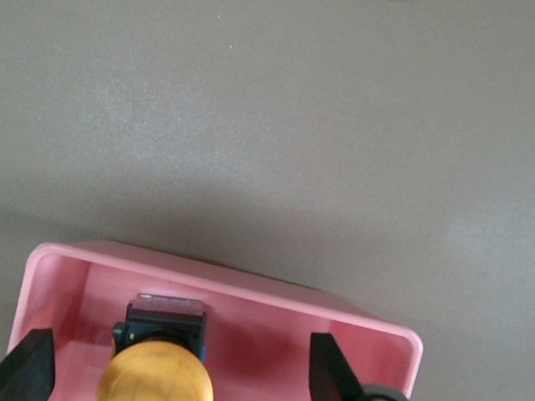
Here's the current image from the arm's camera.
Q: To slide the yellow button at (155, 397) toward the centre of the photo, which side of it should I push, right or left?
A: Left
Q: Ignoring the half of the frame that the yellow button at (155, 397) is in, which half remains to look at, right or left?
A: Right
